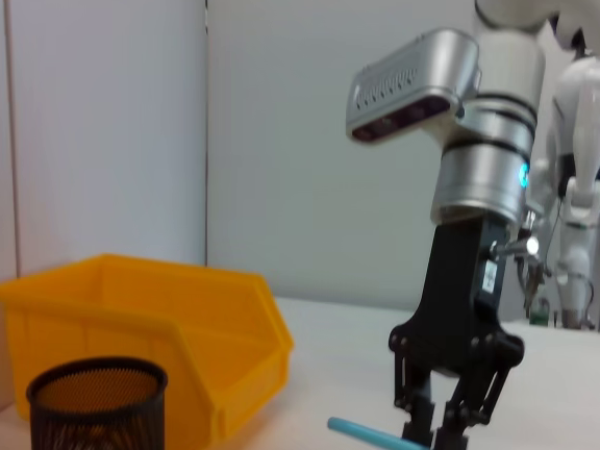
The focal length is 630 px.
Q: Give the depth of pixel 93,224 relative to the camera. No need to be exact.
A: 68 cm.
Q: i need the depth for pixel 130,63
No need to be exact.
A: 72 cm.
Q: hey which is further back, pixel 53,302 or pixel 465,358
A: Pixel 53,302.
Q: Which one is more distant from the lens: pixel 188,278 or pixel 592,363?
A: Pixel 592,363.
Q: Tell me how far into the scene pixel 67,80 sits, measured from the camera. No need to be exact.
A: 62 cm.
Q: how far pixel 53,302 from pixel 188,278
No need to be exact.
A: 13 cm.
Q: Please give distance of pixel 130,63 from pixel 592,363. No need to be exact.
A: 62 cm.
